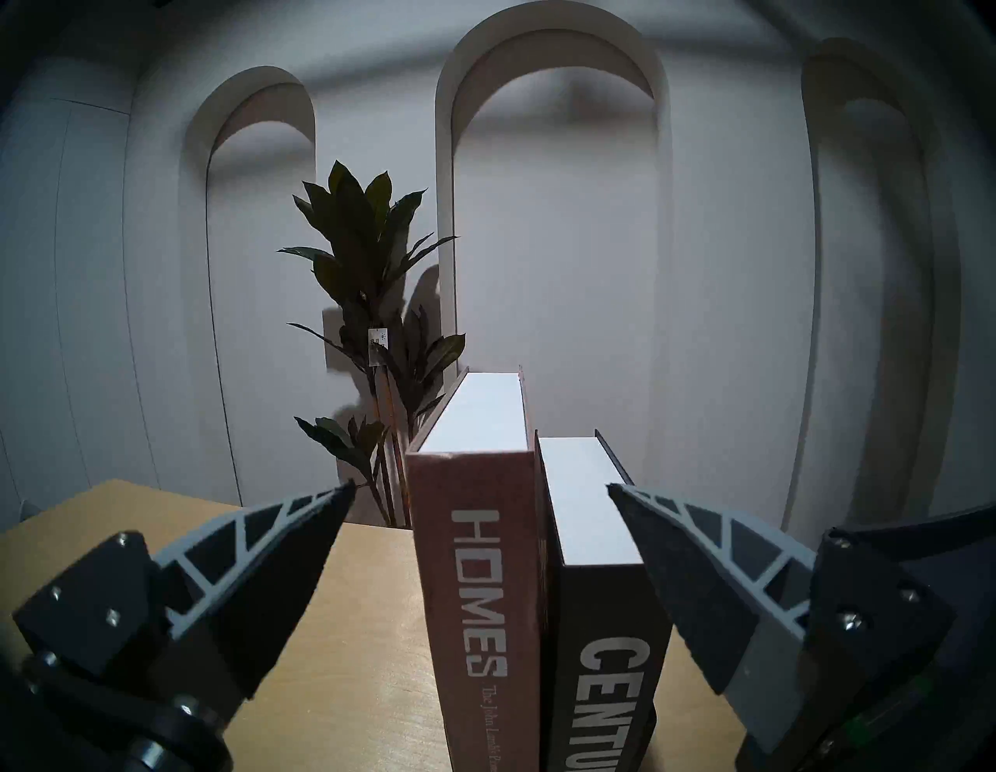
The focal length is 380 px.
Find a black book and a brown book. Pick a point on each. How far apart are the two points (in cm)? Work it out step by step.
Black book: pixel (610, 628), depth: about 13.7 cm
Brown book: pixel (472, 457), depth: about 11.3 cm
Gap across the image: about 9.0 cm
Depth gap = 13.7 - 11.3 = 2.4 cm
Distance = sqrt(gap across the image^2 + depth gap^2) = sqrt(9.0^2 + 2.4^2) = 9.3 cm
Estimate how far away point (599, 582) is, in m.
0.13
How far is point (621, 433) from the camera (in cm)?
151.8
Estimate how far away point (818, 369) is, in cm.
132.0
